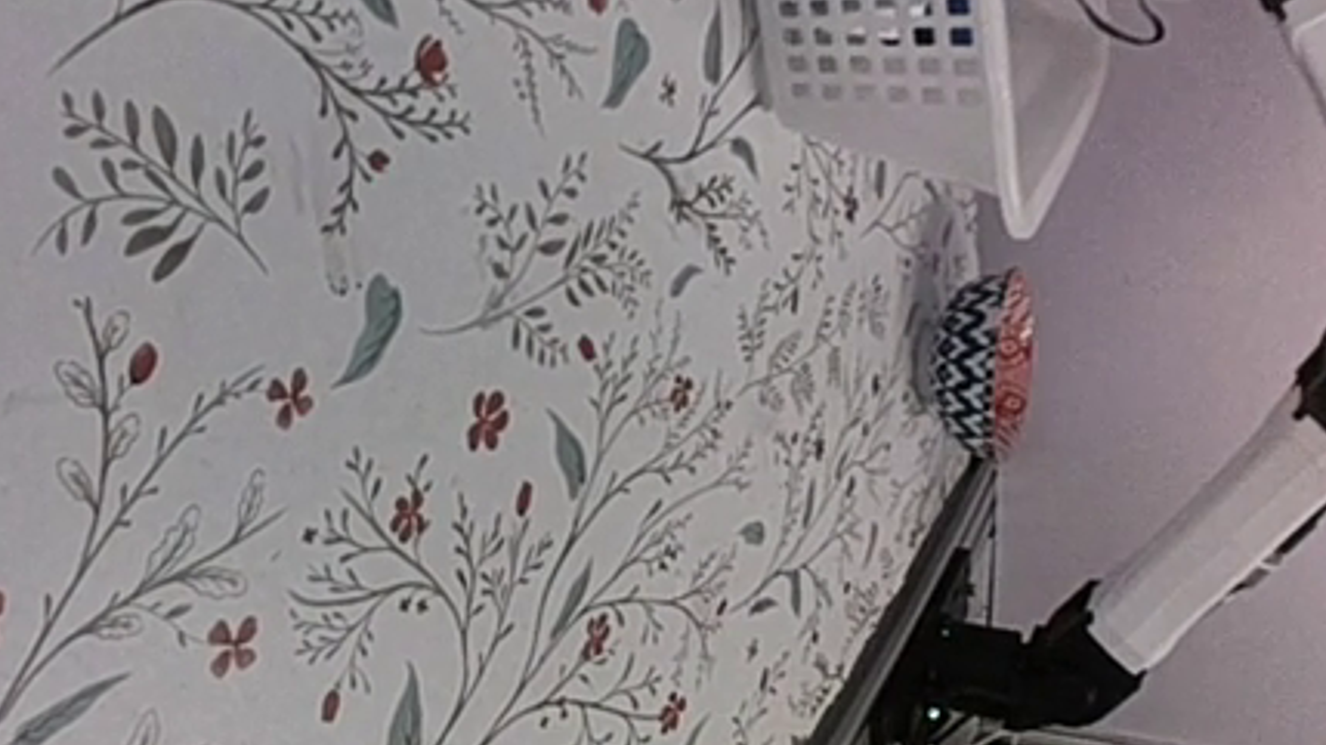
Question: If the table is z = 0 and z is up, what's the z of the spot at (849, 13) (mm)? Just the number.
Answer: 48

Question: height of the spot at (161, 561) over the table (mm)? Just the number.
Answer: 0

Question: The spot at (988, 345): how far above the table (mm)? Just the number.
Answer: 50

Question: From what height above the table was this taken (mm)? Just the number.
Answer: 172

